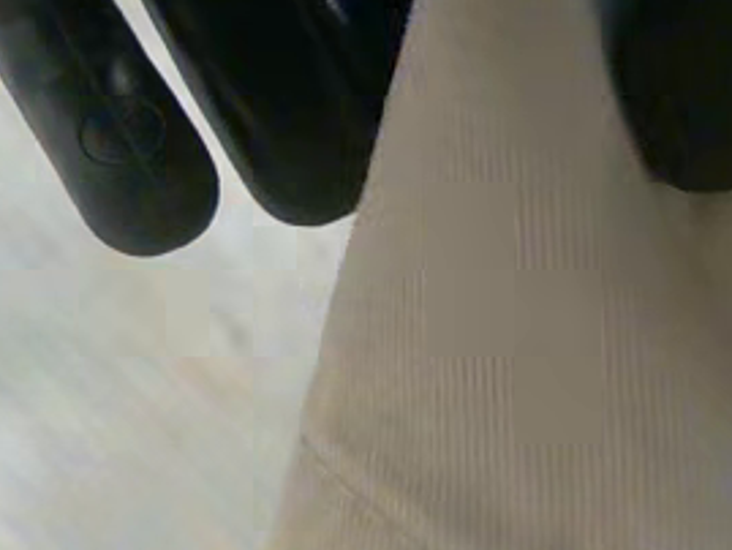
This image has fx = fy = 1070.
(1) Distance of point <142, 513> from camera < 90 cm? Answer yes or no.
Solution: yes
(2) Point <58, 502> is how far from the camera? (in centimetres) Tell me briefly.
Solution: Around 65.0 cm.
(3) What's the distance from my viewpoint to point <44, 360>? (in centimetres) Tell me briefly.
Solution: Looks like 67.5 cm.
